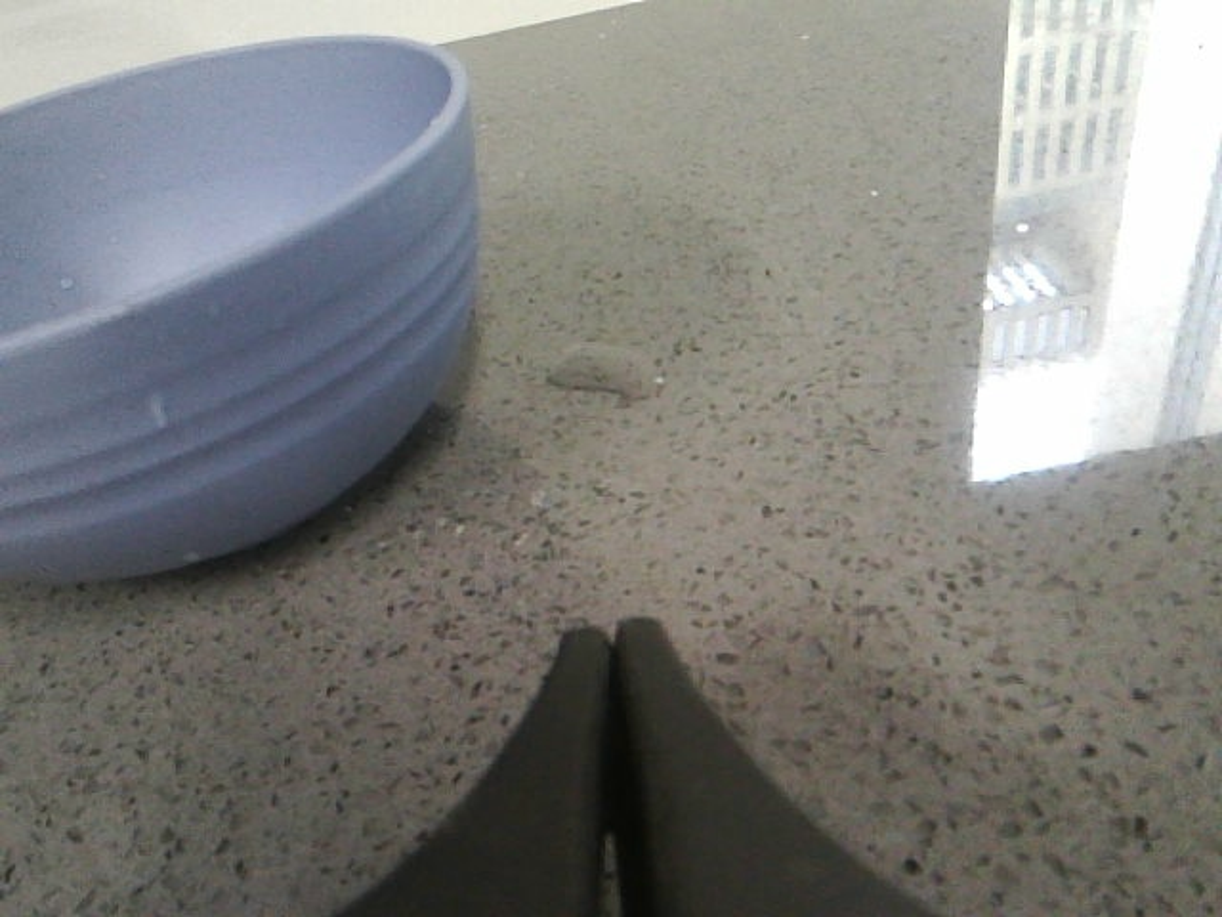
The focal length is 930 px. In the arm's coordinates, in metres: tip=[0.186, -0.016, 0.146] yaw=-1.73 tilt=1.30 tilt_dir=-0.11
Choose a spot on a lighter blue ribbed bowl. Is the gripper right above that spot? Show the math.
Lighter blue ribbed bowl: at (220, 308)
Spot straight below the gripper: (665, 826)
Offset right in the image ≈ -0.047 m
Offset up in the image ≈ 0.041 m
Image right, in the arm's axes = (cos(yaw), sin(yaw)) = (cos(-1.73), sin(-1.73)) = (-0.159, -0.987)
Image up, in the arm's axes = (-sin(yaw), cos(yaw)) = (0.987, -0.159)
Move = offset right · image right + offset up · image up = -0.047 · (-0.159, -0.987) + 0.041 · (0.987, -0.159) = (0.048, 0.040) m
Goal = tip + move = (0.186, -0.016) + (0.048, 0.040) = (0.234, 0.024) m
Distance to move = √(0.048² + 0.040²) = 0.062 m
Lined up (within 0.02 m)? 0.062 ≥ 0.02, so no
